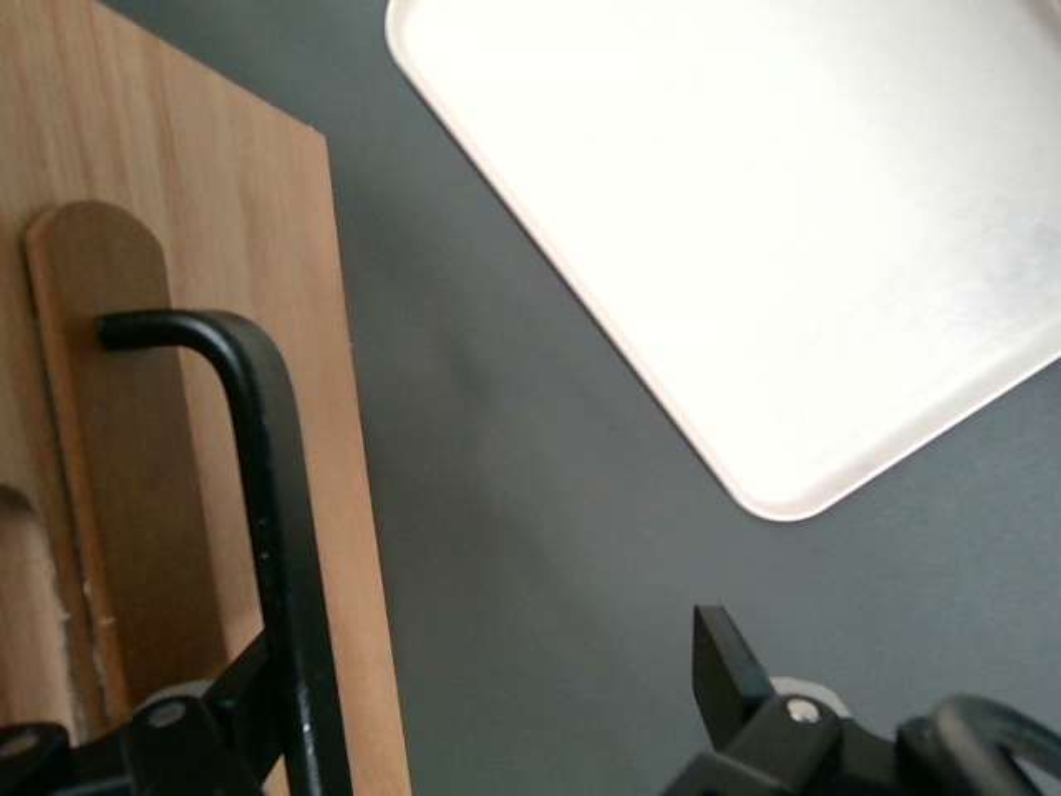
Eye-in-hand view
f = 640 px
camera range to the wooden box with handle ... 15.4 centimeters
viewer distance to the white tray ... 34.6 centimeters
